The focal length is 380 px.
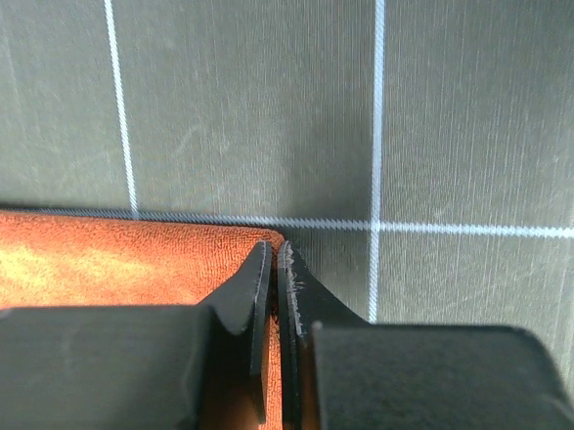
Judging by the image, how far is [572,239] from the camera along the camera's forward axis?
12.8 centimetres

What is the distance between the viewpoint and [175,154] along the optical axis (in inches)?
6.22

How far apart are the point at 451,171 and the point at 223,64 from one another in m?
0.092

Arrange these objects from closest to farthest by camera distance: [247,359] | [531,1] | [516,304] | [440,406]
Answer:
[440,406] → [247,359] → [531,1] → [516,304]

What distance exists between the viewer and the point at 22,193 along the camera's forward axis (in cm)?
18.4

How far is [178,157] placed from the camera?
158 mm

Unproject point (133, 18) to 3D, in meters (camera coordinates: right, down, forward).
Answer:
(-0.060, -0.078, 0.147)

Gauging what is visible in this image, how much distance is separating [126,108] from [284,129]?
0.226 feet

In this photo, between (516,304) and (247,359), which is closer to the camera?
(247,359)

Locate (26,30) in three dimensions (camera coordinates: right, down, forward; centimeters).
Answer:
(-11.2, -8.0, 16.1)

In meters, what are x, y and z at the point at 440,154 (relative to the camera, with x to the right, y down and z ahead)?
(0.053, -0.021, 0.132)

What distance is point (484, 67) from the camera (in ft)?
0.400

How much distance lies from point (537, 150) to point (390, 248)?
58 millimetres

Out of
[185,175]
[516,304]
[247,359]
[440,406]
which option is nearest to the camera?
[440,406]

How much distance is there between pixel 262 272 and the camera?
0.111 meters

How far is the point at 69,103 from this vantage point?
0.539 ft

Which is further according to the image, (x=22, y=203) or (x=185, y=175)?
(x=22, y=203)

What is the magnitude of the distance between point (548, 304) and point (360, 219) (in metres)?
0.072

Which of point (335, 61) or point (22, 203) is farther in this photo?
point (22, 203)

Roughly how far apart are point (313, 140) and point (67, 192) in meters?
0.119

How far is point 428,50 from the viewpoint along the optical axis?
12.5 cm

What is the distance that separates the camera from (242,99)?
145mm

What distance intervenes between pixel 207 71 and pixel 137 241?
0.245 feet
